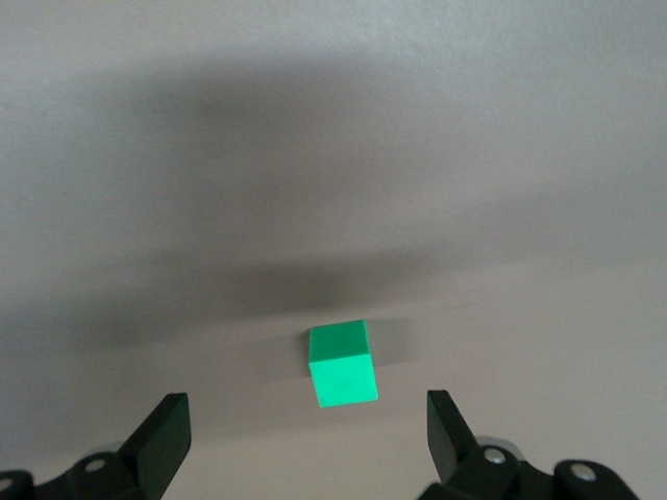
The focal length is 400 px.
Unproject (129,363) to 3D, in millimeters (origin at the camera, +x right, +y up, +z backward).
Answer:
(-138, -74, -267)

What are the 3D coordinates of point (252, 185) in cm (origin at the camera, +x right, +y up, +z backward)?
(-4.5, 3.6, -21.8)

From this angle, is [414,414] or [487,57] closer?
[487,57]

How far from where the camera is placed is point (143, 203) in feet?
0.726

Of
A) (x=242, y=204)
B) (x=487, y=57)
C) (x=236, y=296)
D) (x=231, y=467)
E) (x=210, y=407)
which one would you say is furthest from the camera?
(x=231, y=467)

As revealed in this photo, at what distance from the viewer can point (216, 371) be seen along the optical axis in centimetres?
27.2

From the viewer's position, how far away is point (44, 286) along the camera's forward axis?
242 mm

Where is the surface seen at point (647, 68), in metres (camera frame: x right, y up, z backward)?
(0.153, 0.090, -0.196)

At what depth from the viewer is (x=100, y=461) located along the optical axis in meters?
0.104

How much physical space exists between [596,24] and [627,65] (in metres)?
0.027

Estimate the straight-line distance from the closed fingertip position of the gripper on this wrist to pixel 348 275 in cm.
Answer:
9.3

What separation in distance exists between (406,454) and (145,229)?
0.248 metres

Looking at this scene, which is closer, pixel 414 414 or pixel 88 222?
pixel 88 222

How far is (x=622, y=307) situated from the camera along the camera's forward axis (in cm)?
25.5

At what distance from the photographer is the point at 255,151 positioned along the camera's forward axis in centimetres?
21.0

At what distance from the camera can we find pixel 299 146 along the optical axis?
0.209 m

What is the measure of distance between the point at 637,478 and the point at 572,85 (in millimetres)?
321

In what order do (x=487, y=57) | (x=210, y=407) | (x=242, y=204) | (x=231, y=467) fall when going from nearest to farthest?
(x=487, y=57) < (x=242, y=204) < (x=210, y=407) < (x=231, y=467)

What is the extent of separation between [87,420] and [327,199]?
9.47 inches

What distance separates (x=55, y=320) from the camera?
0.252 m

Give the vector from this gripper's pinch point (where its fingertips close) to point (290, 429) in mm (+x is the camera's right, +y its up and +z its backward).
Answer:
(-23, -71, -132)

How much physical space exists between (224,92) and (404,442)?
269 millimetres

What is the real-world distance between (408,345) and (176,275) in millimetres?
152

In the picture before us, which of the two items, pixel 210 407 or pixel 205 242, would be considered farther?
pixel 210 407

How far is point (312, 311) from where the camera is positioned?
253 mm

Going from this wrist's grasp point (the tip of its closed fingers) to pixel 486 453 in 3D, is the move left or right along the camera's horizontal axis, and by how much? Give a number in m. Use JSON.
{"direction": "right", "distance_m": 0.050}

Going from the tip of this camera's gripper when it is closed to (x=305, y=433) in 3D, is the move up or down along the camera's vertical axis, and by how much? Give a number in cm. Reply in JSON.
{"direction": "down", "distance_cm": 7.5}
